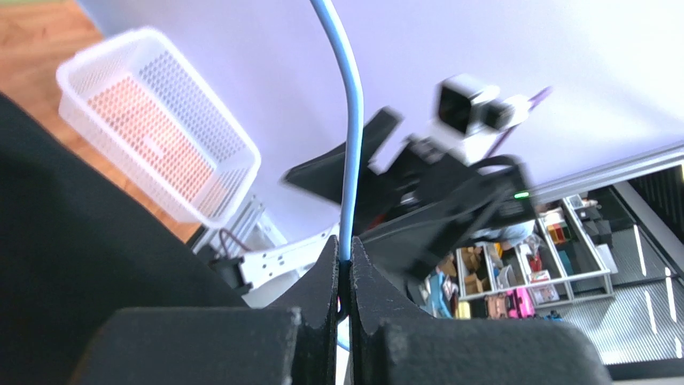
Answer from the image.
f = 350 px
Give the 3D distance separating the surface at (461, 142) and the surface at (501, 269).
4.533 m
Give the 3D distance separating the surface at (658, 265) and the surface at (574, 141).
4.157 m
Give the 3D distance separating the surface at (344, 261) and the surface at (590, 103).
0.709 m
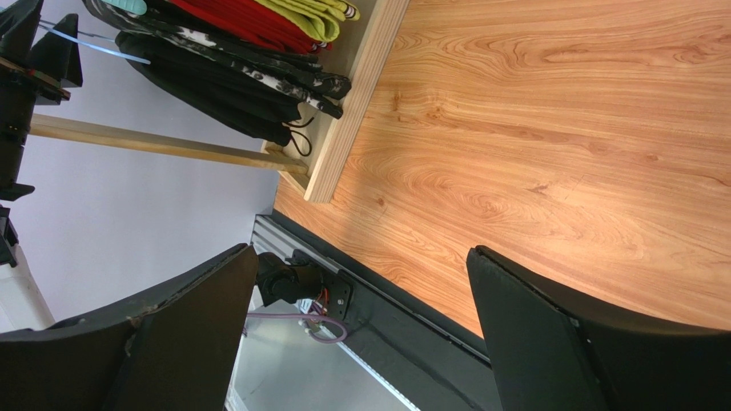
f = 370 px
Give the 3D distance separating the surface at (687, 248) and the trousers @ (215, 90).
0.596 m
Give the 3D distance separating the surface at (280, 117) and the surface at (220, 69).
0.129 m
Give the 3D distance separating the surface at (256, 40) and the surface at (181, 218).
0.497 m
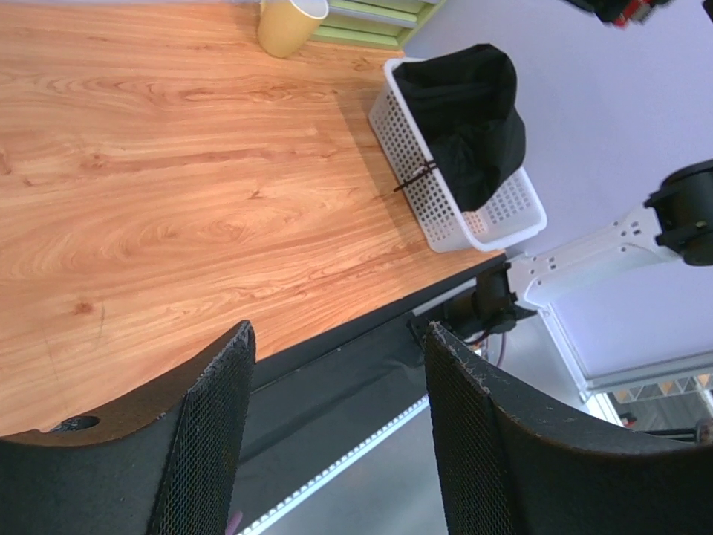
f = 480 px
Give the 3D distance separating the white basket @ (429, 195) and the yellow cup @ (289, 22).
0.338 m
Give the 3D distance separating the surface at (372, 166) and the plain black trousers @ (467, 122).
0.168 m
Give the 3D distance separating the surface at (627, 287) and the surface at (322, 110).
0.629 m
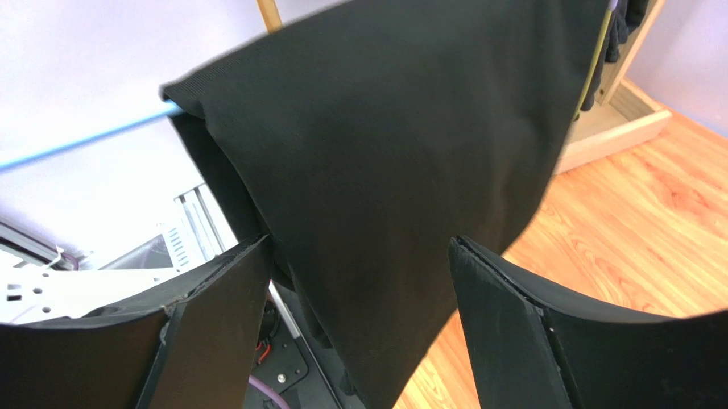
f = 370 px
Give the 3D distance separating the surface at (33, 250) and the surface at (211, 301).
0.702 m
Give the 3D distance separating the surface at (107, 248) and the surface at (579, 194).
0.818 m
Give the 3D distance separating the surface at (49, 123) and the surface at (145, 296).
0.578 m
